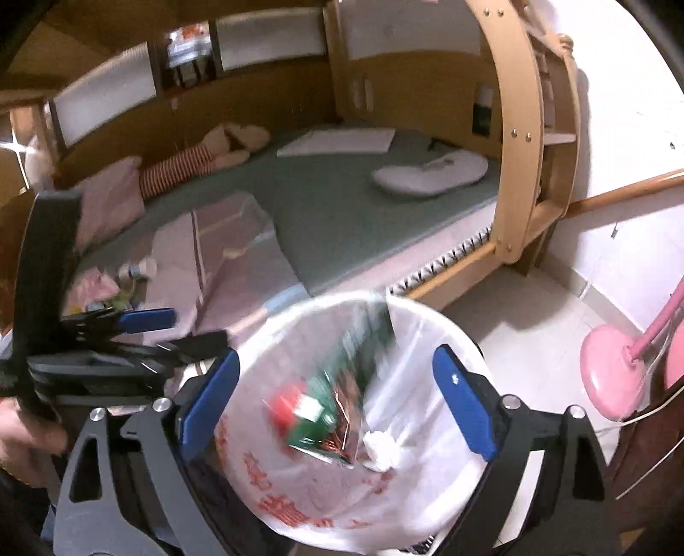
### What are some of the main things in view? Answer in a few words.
Bunk bed, pillow, lined trash bin, pink lamp, gripper

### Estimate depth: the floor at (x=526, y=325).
Around 72.6 cm.

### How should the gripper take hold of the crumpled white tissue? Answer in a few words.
Pinch it gently from above

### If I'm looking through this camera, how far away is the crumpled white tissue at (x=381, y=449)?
Around 27.9 cm.

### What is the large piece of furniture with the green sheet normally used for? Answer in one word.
Sleeping

